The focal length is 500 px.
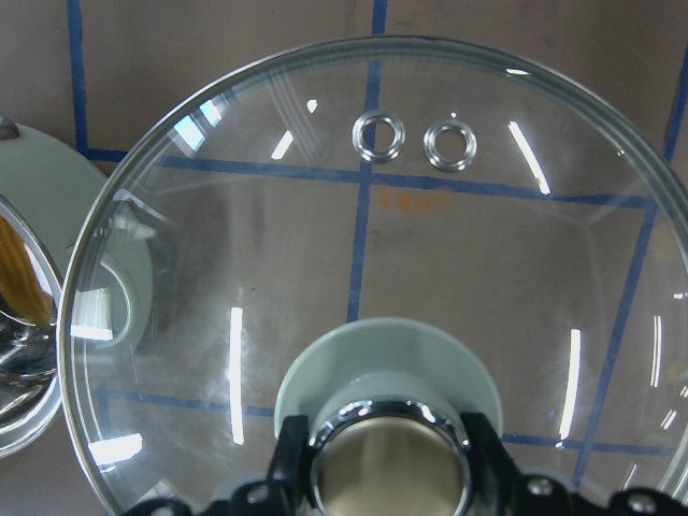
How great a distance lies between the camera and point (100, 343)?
0.193 meters

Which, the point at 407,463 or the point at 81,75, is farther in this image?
the point at 81,75

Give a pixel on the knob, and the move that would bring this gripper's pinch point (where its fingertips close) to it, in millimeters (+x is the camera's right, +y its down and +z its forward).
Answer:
(390, 473), offset (-1, -5, -34)

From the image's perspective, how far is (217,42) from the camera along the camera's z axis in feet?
1.285

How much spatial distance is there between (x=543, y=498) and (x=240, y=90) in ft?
0.486

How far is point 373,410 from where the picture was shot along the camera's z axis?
129mm

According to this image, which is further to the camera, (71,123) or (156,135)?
(71,123)

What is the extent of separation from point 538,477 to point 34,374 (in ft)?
1.358

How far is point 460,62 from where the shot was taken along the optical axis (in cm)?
16.6

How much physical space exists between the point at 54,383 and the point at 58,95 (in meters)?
0.236

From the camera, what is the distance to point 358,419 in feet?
0.420

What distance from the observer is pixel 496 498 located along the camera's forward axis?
119 mm

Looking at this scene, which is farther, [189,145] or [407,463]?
[189,145]

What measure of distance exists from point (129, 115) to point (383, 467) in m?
0.385

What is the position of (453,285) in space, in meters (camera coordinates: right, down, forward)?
(0.082, 0.025, 0.398)

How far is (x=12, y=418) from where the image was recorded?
0.358 m

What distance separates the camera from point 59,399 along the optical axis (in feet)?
1.103

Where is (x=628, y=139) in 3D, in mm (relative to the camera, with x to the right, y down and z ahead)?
(96, -40, 171)
